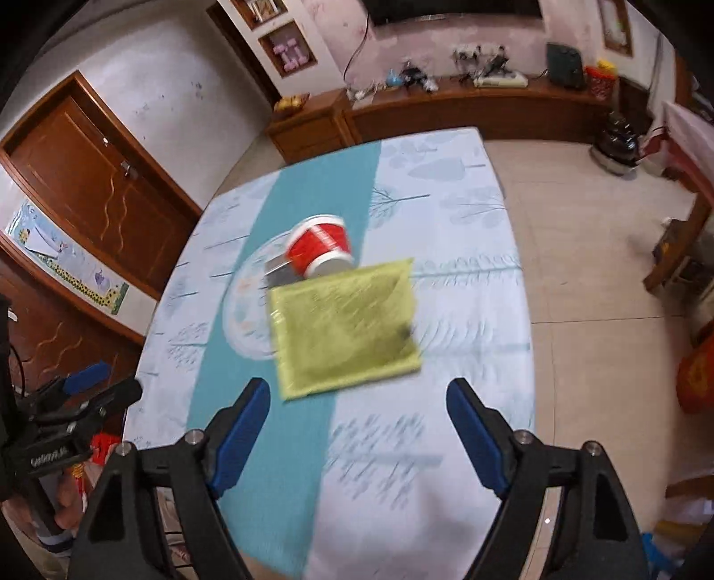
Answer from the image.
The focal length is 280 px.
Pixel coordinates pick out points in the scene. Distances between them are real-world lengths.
**Measure the straight-line distance from the spot at (258, 311) to the spot at (546, 138).**
approximately 1.846 m

**How far do you reckon the spot at (524, 457) is from the spot at (199, 308)?**
approximately 0.472 m

**Any tipped red cup in view? Write 1 for yes and 0 for no.**
1

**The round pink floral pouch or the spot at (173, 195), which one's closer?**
This image doesn't seem to have a round pink floral pouch in it.

